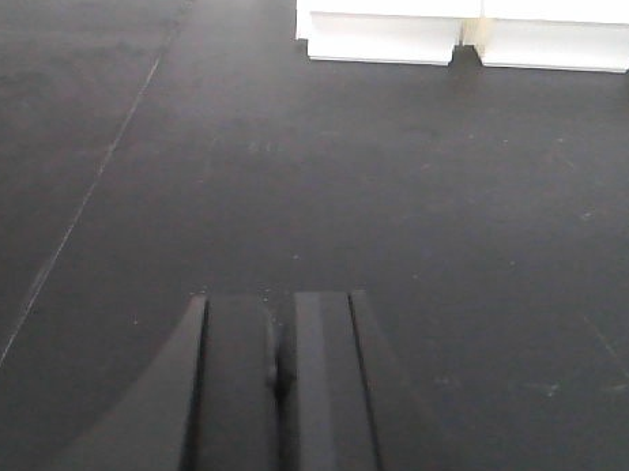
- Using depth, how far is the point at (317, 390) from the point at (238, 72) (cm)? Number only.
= 50.9
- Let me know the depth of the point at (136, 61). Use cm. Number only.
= 57.8
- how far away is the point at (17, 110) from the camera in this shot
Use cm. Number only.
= 49.0
